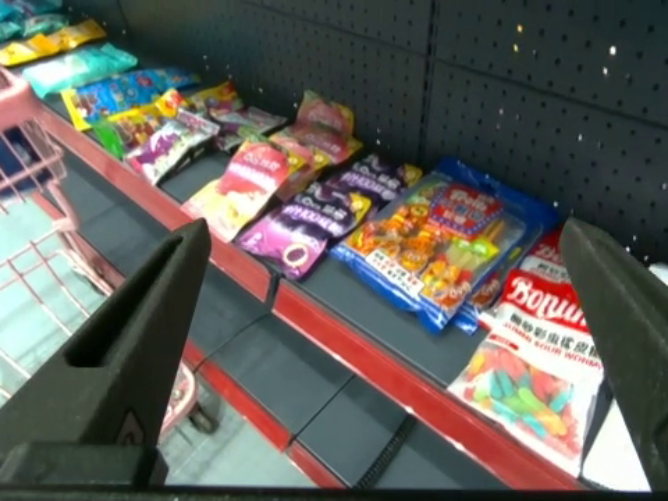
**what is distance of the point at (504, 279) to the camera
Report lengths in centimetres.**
Approx. 51.7 cm

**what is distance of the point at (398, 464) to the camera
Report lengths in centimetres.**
Approx. 79.8 cm

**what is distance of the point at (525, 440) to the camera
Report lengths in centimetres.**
Approx. 40.2 cm

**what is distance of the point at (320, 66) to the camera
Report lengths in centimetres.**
Approx. 73.8 cm

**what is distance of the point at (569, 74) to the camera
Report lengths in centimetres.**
Approx. 48.4 cm

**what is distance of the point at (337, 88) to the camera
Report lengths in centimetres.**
Approx. 73.9 cm

